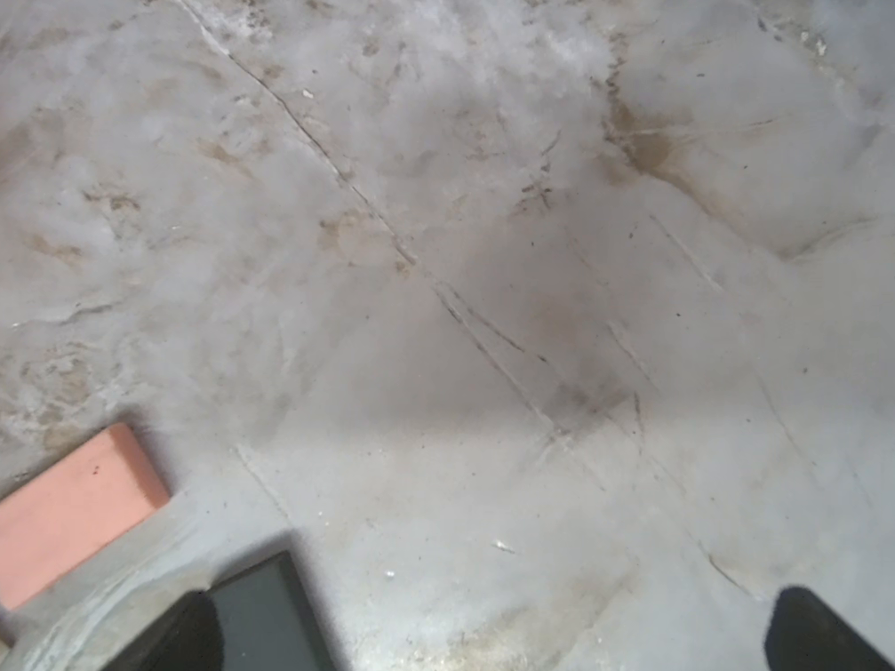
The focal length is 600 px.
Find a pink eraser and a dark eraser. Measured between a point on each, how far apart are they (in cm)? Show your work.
Pink eraser: at (99, 490), depth ≈ 16.0 cm
Dark eraser: at (276, 664), depth ≈ 15.9 cm
Gap in the image plane ≈ 6.4 cm
Depth gap = 16.0 - 15.9 = 0.1 cm
Straight-line distance = sqrt(gap in the image plane^2 + depth gap^2) = sqrt(6.4^2 + 0.1^2) = 6.4 cm
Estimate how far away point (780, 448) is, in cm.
18.0
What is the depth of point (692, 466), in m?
0.179
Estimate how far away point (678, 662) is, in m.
0.175
